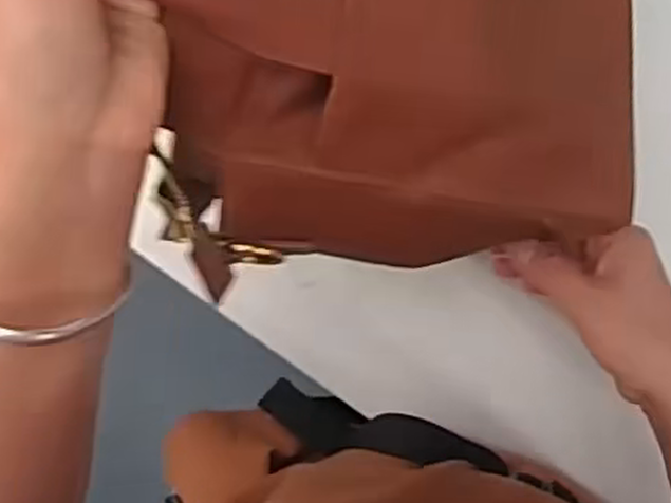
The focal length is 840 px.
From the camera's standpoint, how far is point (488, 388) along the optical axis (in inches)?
21.71

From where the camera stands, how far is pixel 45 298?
0.298 m

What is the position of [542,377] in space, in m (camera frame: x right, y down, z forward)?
(0.136, 0.082, 0.540)

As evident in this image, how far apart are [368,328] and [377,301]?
1.8cm

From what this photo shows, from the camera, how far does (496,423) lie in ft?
1.809

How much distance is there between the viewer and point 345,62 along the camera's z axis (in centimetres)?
30.3

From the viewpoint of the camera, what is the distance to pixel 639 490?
51.8 cm

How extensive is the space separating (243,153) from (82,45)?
0.083m

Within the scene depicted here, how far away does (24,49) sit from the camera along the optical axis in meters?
0.259

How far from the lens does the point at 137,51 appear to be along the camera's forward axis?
0.957 feet

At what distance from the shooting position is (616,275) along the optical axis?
418mm

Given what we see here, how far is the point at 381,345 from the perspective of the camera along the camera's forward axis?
1.834ft

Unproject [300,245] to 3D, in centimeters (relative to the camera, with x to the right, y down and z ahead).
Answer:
(-1.1, -0.3, 37.2)

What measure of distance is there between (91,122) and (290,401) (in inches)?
14.38

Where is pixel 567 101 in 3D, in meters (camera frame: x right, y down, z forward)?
(0.099, -0.064, 0.345)

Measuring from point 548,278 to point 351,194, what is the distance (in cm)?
13.9
